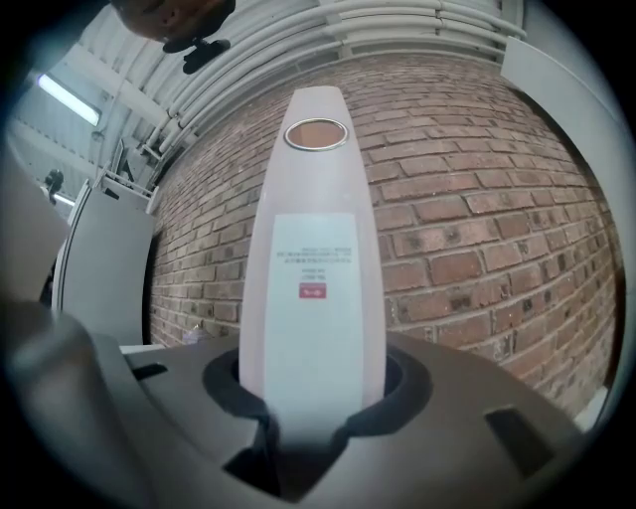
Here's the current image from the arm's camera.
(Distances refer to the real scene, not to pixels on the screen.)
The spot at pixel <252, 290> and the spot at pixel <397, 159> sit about 40.1cm from each other.
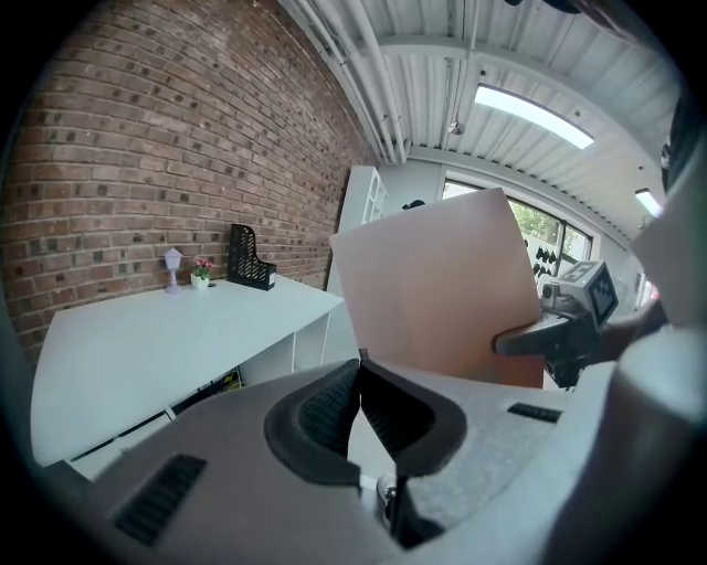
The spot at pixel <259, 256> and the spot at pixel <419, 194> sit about 251.5cm from each other.
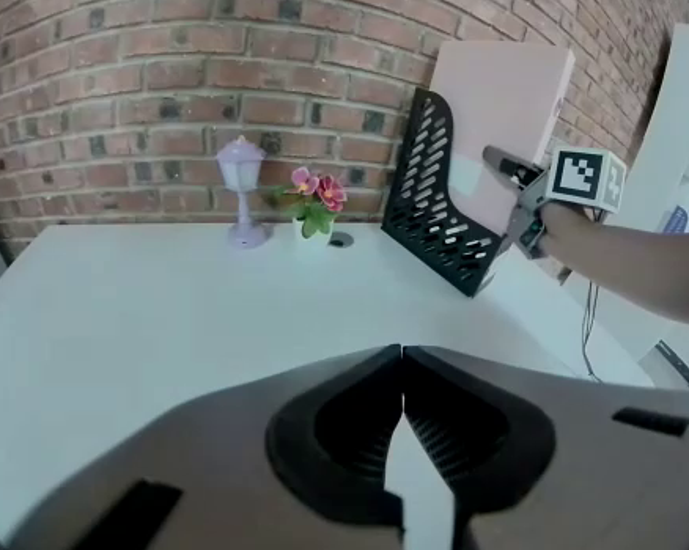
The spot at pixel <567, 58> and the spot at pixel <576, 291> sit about 132.4cm from each other.
